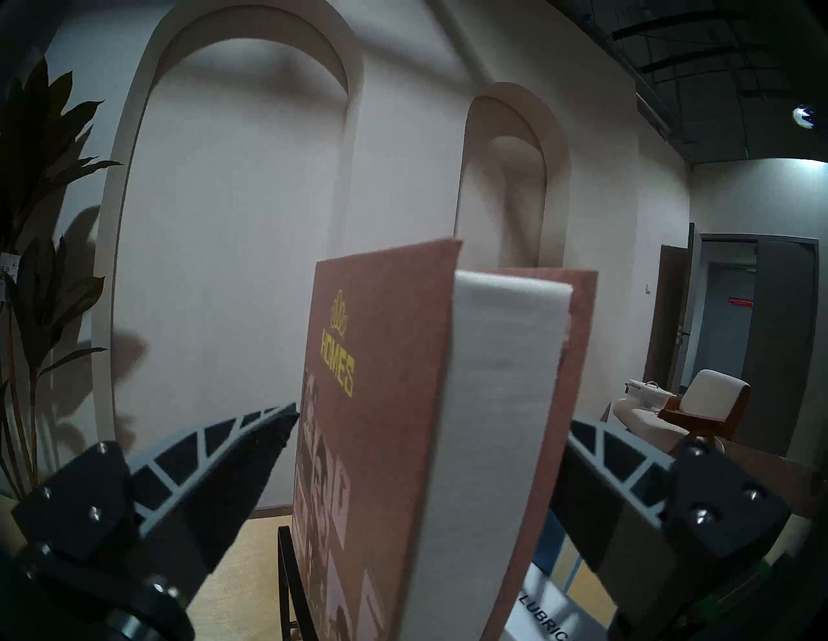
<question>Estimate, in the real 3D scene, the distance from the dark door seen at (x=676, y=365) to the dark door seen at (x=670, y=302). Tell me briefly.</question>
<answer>Looks like 68.2 centimeters.</answer>
